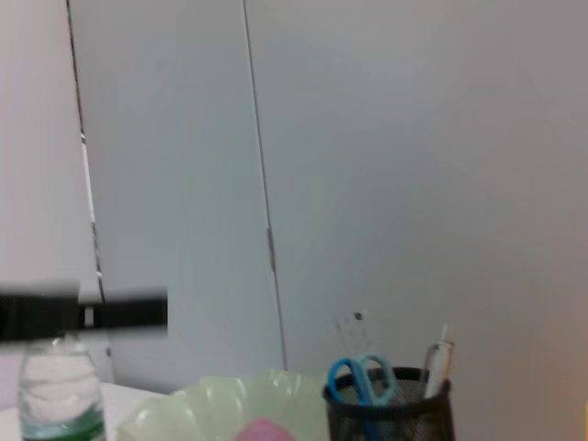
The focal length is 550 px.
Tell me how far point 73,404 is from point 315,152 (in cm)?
31.3

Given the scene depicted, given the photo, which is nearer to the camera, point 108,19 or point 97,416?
point 97,416

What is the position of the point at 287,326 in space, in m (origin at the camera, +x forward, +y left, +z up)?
(0.617, 0.015, -0.116)

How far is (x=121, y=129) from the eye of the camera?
81.9 cm

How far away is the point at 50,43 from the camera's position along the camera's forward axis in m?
0.880

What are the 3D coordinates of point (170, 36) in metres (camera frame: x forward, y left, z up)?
(0.715, 0.166, 0.237)

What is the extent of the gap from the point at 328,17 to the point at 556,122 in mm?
238

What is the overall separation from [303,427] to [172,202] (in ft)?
1.145

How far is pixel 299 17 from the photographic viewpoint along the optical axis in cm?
56.1

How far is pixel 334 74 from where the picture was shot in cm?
53.8

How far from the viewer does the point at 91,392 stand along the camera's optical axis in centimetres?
42.3

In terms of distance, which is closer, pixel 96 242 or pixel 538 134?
pixel 538 134

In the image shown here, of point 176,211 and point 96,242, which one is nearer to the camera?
point 176,211

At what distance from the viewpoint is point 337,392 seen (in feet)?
1.241

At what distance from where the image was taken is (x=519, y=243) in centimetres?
43.6

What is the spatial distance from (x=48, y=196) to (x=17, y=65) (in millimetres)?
199

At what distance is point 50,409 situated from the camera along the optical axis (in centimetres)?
40.3
